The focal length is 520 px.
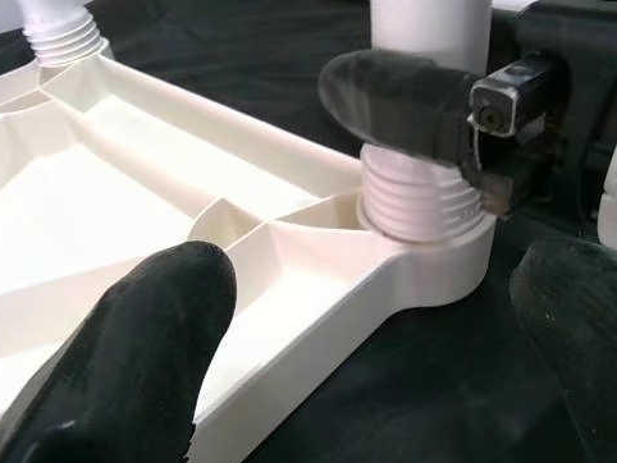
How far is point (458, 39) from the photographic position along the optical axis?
14.7 centimetres

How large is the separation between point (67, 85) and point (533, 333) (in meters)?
0.364

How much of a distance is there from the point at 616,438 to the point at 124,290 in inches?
2.88

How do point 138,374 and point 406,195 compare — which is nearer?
point 138,374

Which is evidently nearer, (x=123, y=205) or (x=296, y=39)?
(x=123, y=205)

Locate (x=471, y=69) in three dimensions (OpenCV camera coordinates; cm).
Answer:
(4.9, -4.9, 15.4)

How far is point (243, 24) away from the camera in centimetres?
51.0

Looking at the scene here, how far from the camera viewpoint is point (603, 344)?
0.071 metres

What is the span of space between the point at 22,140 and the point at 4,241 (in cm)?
8.3

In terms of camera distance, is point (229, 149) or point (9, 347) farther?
point (229, 149)

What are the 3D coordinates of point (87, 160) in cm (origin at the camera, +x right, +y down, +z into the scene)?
(-13.8, -4.4, 33.1)

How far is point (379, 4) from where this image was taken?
149 mm

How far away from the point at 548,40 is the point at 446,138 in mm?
32

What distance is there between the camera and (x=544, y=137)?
0.406 ft

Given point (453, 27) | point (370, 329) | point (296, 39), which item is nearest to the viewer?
point (453, 27)

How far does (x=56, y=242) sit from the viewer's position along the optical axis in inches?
10.88

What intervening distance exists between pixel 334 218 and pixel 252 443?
9.6 centimetres

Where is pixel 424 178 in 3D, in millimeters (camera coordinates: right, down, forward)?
(39, -18, 173)

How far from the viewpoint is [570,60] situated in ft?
0.366

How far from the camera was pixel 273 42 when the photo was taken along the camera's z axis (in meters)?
0.467

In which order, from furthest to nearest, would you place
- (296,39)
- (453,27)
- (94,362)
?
(296,39), (453,27), (94,362)

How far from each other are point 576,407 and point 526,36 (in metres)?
0.084

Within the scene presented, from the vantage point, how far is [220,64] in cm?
44.5
